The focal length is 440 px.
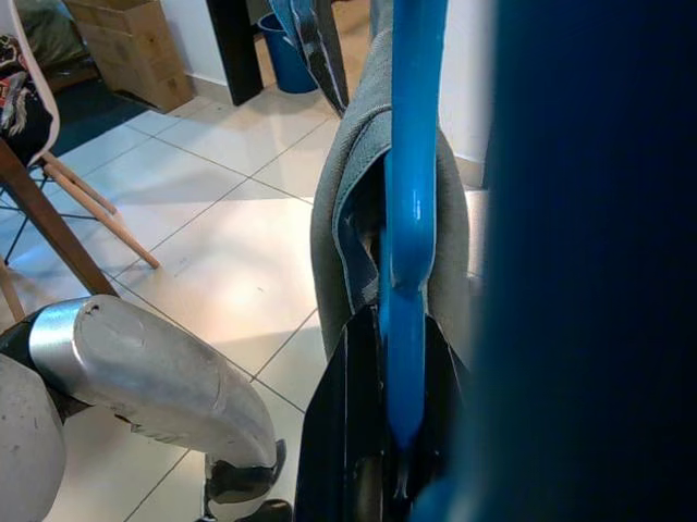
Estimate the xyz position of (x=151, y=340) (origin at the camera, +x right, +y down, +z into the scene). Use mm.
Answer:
(-156, 69, 347)

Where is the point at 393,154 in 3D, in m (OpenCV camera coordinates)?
(0.007, -0.016, 0.069)

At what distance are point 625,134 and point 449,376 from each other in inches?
1.90

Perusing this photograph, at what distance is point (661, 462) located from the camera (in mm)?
62

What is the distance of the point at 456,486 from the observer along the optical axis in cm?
7.1

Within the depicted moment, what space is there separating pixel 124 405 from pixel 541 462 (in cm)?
34.6

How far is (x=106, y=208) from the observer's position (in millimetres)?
1228

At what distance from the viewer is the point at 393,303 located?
0.075 m

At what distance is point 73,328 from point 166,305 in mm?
736

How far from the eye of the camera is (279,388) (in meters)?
0.873

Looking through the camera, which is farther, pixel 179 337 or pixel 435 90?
pixel 179 337

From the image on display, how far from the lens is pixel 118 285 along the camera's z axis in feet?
3.435

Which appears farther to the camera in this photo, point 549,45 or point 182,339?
point 182,339

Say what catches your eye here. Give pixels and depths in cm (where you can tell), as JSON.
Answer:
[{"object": "hanger bar", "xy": [413, 218]}, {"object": "cloth", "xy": [343, 207], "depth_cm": 10.5}]

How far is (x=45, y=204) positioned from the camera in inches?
31.27

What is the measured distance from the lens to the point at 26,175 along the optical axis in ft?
2.515

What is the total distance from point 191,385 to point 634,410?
1.191 ft
